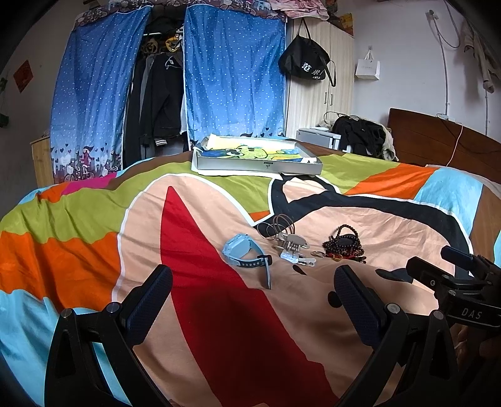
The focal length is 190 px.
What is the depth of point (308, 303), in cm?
21.0
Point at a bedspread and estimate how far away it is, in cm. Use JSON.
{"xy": [93, 238], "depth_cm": 27.8}
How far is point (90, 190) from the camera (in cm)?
37.0
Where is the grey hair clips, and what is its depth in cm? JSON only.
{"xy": [289, 246], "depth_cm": 32.8}
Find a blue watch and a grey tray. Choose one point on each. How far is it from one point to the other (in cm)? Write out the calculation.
Blue watch: pixel (247, 254), depth ≈ 31.4 cm
Grey tray: pixel (256, 165), depth ≈ 47.2 cm
Offset across the image ≈ 18.7 cm
Depth offset = 47.2 − 31.4 = 15.8 cm
Straight-line distance = √(offset across the image² + depth offset²) = √(18.7² + 15.8²) = 24.5 cm
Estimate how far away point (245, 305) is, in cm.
20.7
